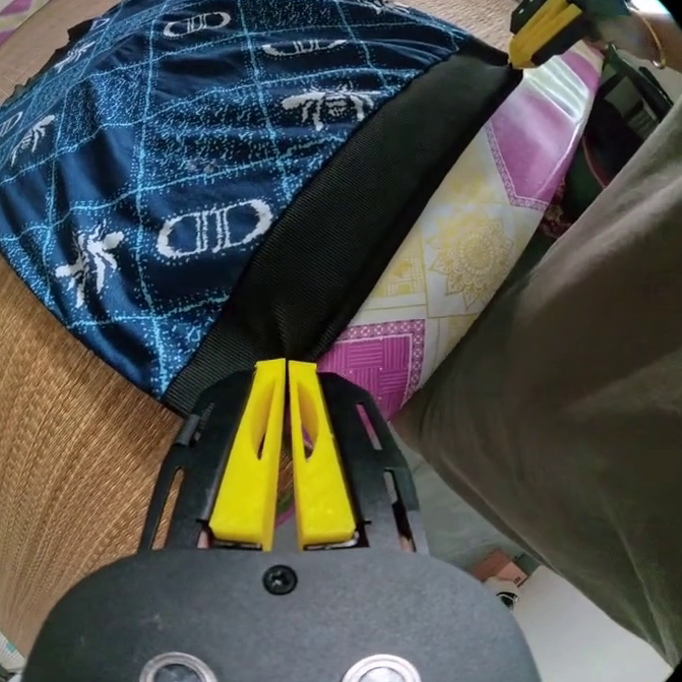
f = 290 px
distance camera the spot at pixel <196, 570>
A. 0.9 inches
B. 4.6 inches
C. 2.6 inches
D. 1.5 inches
D
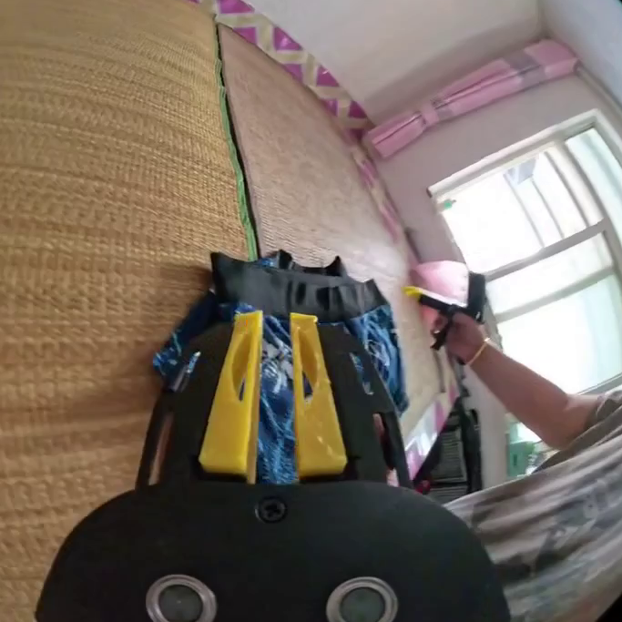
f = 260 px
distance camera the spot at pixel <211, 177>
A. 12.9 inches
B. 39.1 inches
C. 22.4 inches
A
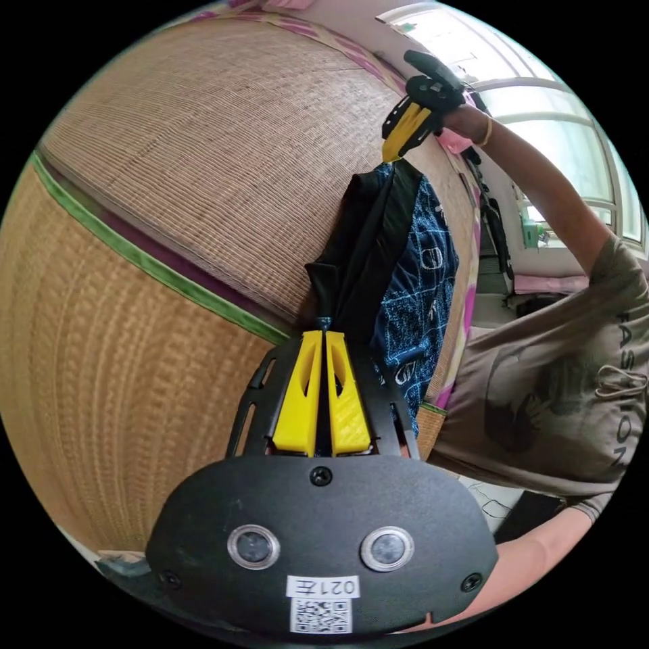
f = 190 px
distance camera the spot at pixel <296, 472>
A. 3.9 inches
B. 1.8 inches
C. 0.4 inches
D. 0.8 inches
B
